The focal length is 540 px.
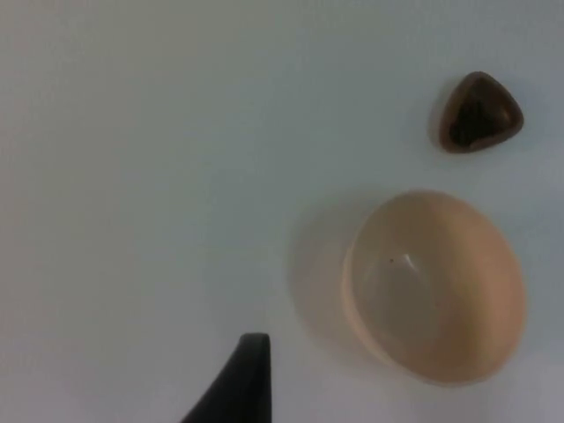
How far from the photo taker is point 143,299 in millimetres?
404

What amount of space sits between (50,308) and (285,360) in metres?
0.175

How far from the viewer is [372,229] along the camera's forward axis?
0.437 m

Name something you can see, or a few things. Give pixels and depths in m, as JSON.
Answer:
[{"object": "bowl", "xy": [436, 286], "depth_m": 0.450}, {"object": "cup", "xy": [479, 112], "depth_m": 0.519}]

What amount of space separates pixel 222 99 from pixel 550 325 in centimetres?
36.0

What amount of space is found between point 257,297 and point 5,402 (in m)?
0.186

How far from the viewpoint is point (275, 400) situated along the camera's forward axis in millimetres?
407

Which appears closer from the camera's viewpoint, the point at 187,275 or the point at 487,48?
the point at 187,275

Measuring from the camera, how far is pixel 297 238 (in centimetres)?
45.6

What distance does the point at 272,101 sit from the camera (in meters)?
0.495

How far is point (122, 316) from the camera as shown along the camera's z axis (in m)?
0.396

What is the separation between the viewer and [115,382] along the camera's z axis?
1.247 feet

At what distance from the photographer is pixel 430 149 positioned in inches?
20.75

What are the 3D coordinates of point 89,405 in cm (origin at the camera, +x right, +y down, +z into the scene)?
(-13.3, 12.5, 37.0)

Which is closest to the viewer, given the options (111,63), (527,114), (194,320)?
(194,320)

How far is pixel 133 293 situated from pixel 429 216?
241mm

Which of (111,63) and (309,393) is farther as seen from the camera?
(111,63)

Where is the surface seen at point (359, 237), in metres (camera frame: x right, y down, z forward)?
(0.059, 0.013, 0.435)
